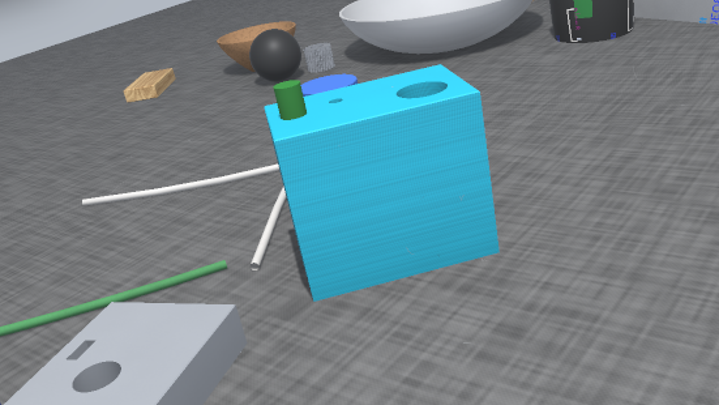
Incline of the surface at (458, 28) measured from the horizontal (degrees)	51°
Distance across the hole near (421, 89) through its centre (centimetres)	2.3 cm
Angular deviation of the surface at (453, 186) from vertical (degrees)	0°
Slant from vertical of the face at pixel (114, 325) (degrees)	90°
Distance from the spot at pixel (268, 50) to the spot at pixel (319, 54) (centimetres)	5.4 cm
